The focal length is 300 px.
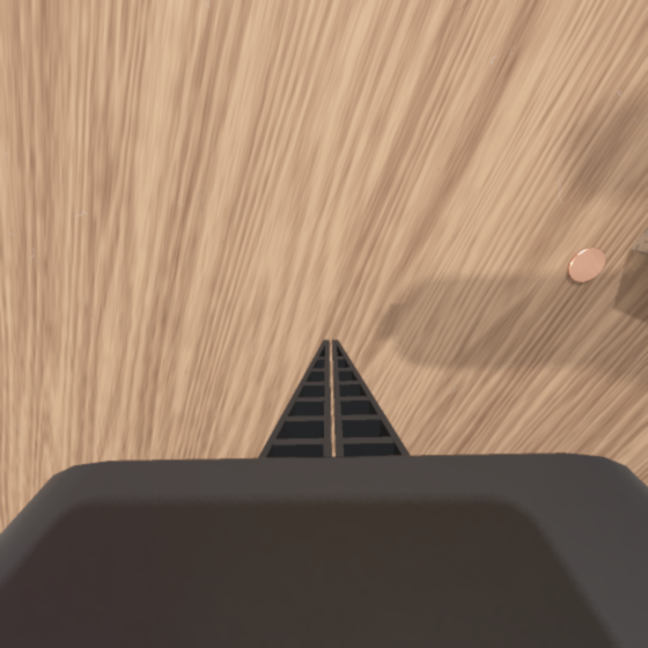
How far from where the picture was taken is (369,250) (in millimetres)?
166

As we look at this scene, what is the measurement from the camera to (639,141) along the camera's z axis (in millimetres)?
146

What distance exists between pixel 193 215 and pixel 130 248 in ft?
0.135

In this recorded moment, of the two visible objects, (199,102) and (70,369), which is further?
(70,369)

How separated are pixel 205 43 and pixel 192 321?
0.437 feet

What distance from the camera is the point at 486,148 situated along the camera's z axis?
14.7 centimetres

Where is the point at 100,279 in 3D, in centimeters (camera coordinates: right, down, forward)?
(-12.7, -2.5, 17.2)

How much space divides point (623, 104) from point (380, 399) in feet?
0.642

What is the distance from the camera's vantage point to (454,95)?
0.138m

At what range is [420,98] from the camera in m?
0.138

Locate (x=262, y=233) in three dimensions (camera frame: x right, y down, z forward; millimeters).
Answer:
(-33, -49, 162)

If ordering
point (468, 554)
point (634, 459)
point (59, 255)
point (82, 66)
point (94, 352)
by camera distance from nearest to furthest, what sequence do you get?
1. point (468, 554)
2. point (82, 66)
3. point (59, 255)
4. point (94, 352)
5. point (634, 459)

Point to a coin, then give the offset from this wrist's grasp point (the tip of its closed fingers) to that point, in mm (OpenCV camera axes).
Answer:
(586, 264), offset (143, -46, 29)

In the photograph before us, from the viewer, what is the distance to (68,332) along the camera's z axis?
0.608 ft

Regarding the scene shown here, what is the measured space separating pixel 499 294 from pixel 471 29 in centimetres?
12.5

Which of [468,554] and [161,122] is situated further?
[161,122]

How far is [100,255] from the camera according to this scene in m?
0.166

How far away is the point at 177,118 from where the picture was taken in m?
0.141
